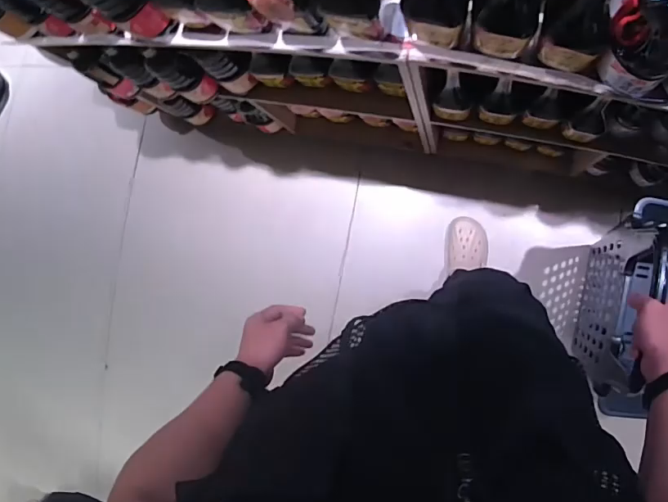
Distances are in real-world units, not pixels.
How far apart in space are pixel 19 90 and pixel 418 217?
185.4 centimetres

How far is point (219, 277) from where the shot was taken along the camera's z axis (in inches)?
64.99

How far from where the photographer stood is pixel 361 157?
1480mm

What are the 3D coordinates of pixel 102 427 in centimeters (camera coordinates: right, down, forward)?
(-88.3, 71.2, 174.8)

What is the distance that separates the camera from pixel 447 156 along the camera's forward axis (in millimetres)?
1355

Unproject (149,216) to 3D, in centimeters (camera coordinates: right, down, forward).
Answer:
(-64.2, -10.9, 168.7)

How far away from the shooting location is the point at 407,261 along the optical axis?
1522 mm

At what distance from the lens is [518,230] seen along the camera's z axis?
1395 millimetres

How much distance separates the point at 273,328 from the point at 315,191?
920 millimetres

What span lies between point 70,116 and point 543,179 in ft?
5.795

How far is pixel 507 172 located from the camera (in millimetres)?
1342

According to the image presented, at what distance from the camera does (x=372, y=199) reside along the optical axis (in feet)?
4.914

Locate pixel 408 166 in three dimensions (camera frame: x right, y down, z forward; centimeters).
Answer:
(21.7, -24.0, 144.0)

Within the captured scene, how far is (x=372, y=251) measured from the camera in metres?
1.537

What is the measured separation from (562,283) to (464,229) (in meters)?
0.340

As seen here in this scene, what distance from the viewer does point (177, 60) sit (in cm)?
92.0
